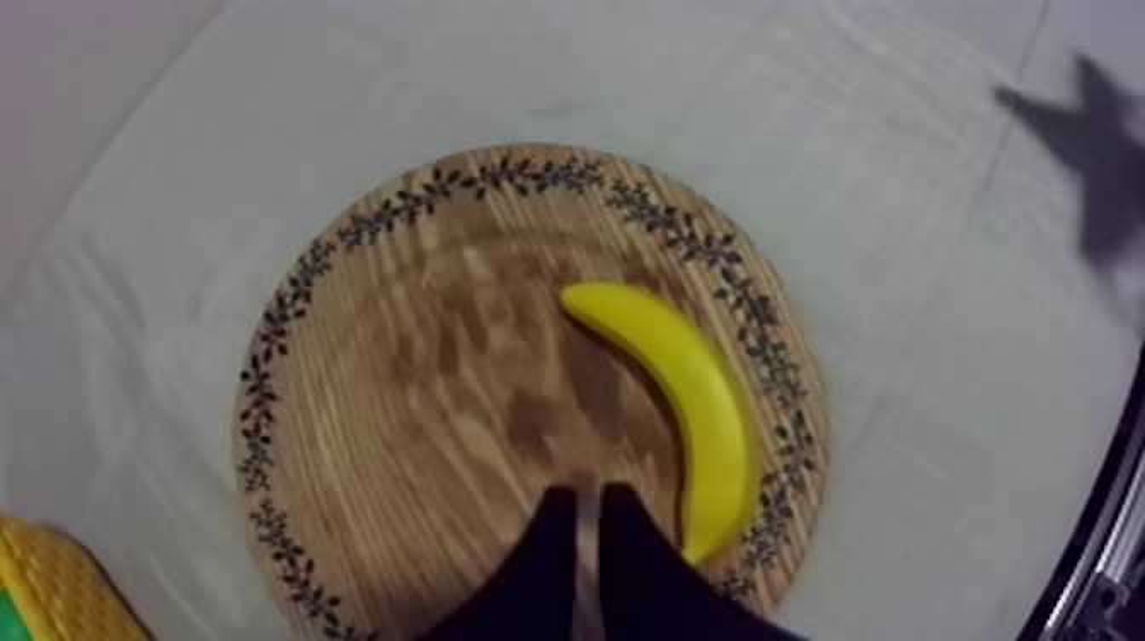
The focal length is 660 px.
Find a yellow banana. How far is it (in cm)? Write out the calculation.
Pixel: (622, 312)
Edge pixels: (622, 284), (740, 530)
Span in the image = √((740 − 622)² + (530 − 284)²) = 273 px
Physical span ≈ 13.8 cm
Depth = focal length × physical span ÷ span in the image = 660 × 13.8 ÷ 273 = 33.4 cm
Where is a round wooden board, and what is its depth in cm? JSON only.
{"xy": [435, 401], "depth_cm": 35.5}
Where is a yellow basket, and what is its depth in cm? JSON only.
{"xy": [65, 599], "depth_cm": 29.5}
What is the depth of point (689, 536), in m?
0.298
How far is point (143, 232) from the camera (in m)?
0.431
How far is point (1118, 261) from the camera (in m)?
0.304
